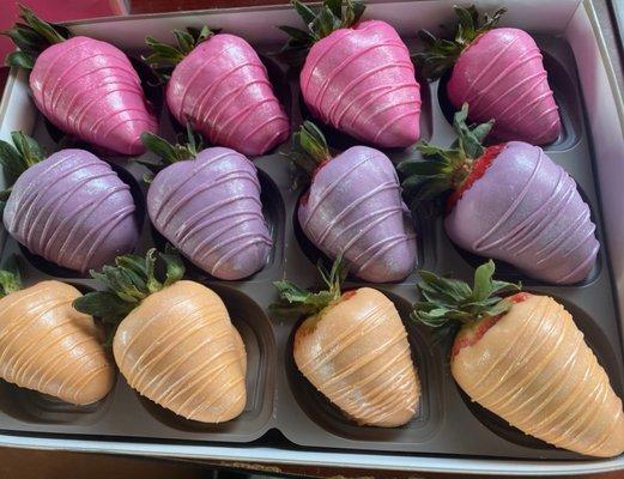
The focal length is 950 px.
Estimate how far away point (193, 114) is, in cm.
33.2
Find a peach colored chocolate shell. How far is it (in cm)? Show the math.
Location: (185, 353)
Opposite edges: (143, 302), (235, 417)
Apparent span = sqrt((235 - 143)^2 + (417 - 302)^2) = 147 px
Real span ≈ 4.5 cm
Distance = focal length * real span / apparent span = 950 * 4.5 / 147 = 29.1 cm
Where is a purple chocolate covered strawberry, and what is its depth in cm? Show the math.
Location: (509, 205)
Opposite edges: (420, 145), (593, 260)
Apparent span = sqrt((593 - 420)^2 + (260 - 145)^2) = 208 px
Real span ≈ 6.5 cm
Distance = focal length * real span / apparent span = 950 * 6.5 / 208 = 29.7 cm
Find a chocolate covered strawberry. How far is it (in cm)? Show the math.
Location: (525, 362)
Opposite edges: (422, 273), (623, 450)
Apparent span = sqrt((623 - 422)^2 + (450 - 273)^2) = 268 px
Real span ≈ 8.0 cm
Distance = focal length * real span / apparent span = 950 * 8.0 / 268 = 28.4 cm
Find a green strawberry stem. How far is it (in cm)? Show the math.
Location: (129, 284)
Opposite edges: (80, 311), (179, 255)
Apparent span = sqrt((179 - 80)^2 + (311 - 255)^2) = 114 px
Real span ≈ 3.6 cm
Distance = focal length * real span / apparent span = 950 * 3.6 / 114 = 30.0 cm
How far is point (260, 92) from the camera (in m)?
0.328
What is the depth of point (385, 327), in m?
0.292
